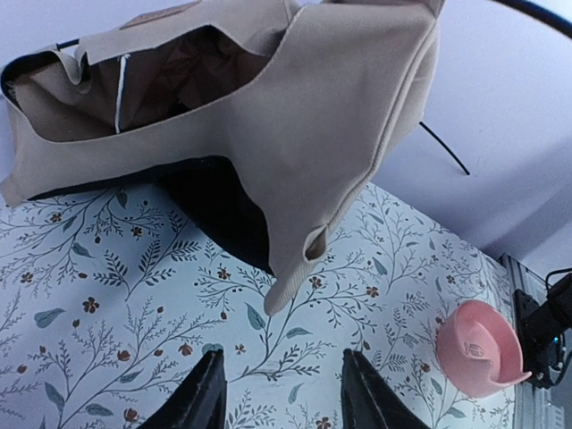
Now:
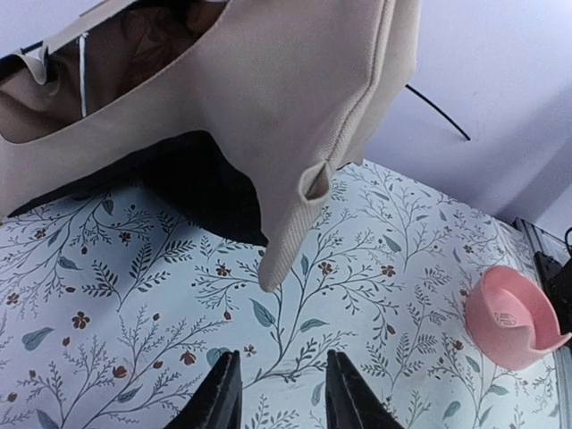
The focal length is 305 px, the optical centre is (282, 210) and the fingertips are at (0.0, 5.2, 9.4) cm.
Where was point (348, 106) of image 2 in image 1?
[350, 185]
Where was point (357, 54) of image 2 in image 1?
[365, 145]
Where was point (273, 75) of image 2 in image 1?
[295, 133]
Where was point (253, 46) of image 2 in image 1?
[281, 107]
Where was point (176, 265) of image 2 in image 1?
[182, 264]
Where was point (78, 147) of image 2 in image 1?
[108, 155]
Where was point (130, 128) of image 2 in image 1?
[161, 146]
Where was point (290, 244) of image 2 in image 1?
[291, 287]
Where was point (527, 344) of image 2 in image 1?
[488, 376]
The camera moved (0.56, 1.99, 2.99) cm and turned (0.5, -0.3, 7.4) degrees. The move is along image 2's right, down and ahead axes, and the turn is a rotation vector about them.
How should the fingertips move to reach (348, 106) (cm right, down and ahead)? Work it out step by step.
In image 1: (350, 185)
Lens distortion: small
Without the rotation = (350, 185) rotated by (-0.5, 0.3, -7.4) degrees = (348, 179)
Parallax in y = 179 - 106 = 73 px
Pixels from centre = 179 - 210 = -31 px
Depth = (focal length * move down - pixels from centre * move ahead) / parallax = (305 * 1.99 - (-31) * 2.99) / 73 = (606.95 - (-92.69)) / 73 = 699.64 / 73 = 9.6 cm
Right of the camera ~ 2.2 cm
Down from the camera ~ -3.4 cm
Offset = (right, down, depth) - fingertips = (2.2, -3.4, 9.6) - (0.0, 5.2, 9.4) = (2.2, -8.6, 0.2) cm
Would closing now pinch that exact spot? no
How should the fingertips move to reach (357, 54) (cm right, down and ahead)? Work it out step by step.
In image 1: (365, 145)
Lens distortion: too large to triangulate
Estimated depth ~ 8.8 cm
Right of the camera ~ 2.4 cm
Down from the camera ~ -5.1 cm
Offset = (right, down, depth) - fingertips = (2.4, -5.1, 8.8) - (0.0, 5.2, 9.4) = (2.4, -10.3, -0.6) cm
Would closing now pinch that exact spot? no
